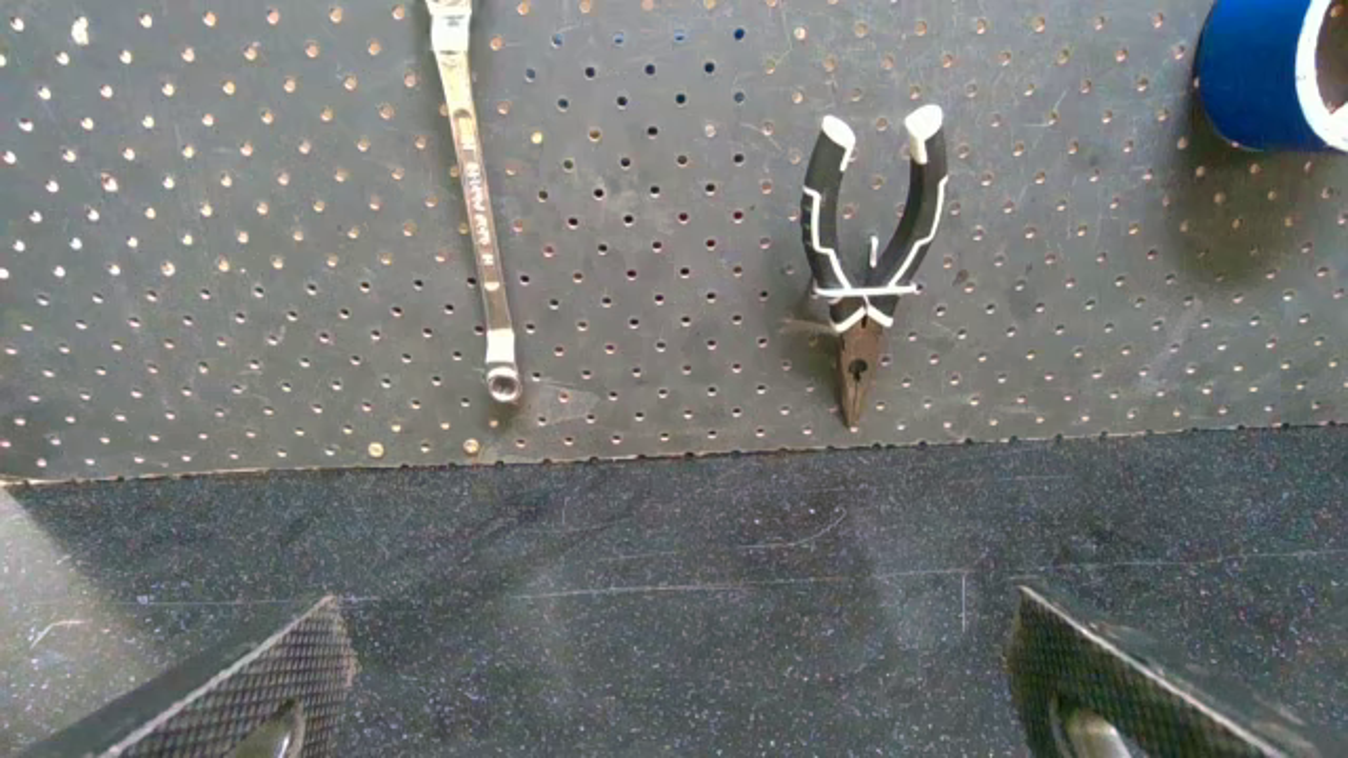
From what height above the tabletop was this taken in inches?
9.1 inches
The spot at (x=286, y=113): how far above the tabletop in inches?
7.2 inches
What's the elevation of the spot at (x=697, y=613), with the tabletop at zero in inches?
0.0 inches
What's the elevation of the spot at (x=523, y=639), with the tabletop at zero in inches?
0.0 inches
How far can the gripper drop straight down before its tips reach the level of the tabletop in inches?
5.9 inches
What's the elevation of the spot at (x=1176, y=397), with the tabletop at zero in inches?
0.9 inches
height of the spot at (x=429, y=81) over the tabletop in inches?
7.6 inches
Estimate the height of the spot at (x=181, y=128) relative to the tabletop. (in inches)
7.0 inches
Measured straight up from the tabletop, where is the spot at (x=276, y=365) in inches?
2.5 inches
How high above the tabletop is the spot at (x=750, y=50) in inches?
7.9 inches
